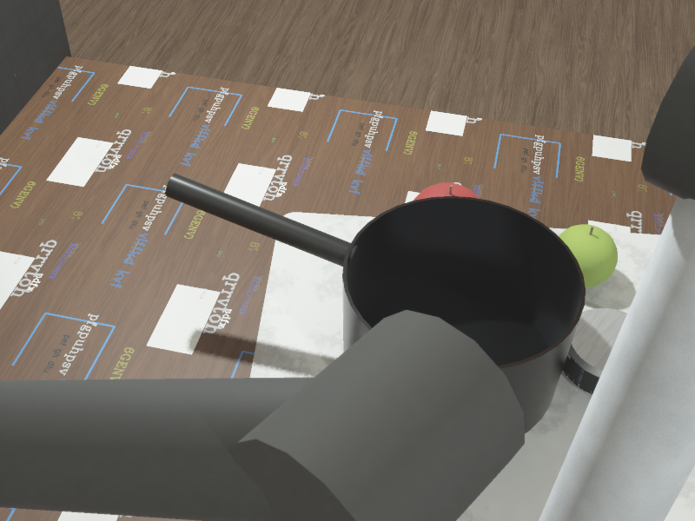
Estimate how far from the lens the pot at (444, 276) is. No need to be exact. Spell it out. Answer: Eighty-nine centimetres
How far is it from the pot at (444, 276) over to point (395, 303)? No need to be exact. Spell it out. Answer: Six centimetres
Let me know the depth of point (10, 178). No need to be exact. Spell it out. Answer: One hundred one centimetres
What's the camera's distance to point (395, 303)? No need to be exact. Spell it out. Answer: Eighty-eight centimetres
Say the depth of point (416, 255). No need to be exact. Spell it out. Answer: Eighty-six centimetres
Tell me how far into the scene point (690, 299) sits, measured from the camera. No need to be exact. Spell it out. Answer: Thirty-four centimetres
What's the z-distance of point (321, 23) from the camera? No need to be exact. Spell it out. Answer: Two hundred eighty-two centimetres
